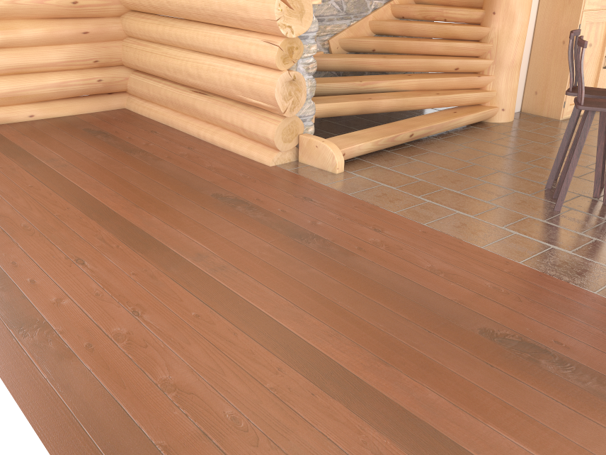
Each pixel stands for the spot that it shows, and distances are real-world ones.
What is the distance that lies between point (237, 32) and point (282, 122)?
101 centimetres

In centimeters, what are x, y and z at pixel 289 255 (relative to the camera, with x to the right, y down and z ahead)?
(-9, 19, 420)

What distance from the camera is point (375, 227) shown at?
4.68 meters

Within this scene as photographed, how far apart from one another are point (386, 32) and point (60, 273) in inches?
218

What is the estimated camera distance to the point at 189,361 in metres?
3.07

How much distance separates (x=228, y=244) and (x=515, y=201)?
8.19 ft

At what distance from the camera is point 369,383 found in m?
2.94

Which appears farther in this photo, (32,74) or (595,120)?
(595,120)

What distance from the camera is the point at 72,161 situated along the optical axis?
5.98m

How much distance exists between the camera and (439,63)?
7555mm

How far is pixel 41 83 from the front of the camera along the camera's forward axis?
24.0 ft

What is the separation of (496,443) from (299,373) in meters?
0.94

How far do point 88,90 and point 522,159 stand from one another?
5.13m

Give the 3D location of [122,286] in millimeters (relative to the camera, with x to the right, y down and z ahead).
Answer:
(-1082, 354, 3745)

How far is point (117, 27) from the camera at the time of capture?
771 centimetres

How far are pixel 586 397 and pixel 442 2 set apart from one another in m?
6.37

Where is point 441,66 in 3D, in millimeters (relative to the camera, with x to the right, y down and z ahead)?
(1664, -1927, 7593)

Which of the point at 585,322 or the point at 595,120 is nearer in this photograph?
the point at 585,322

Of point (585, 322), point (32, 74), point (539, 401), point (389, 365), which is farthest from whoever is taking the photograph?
point (32, 74)

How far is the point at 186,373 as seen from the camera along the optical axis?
9.76ft

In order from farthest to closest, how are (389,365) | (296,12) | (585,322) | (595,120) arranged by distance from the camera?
(595,120), (296,12), (585,322), (389,365)

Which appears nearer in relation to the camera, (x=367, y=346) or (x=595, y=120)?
(x=367, y=346)

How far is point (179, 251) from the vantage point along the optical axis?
166 inches
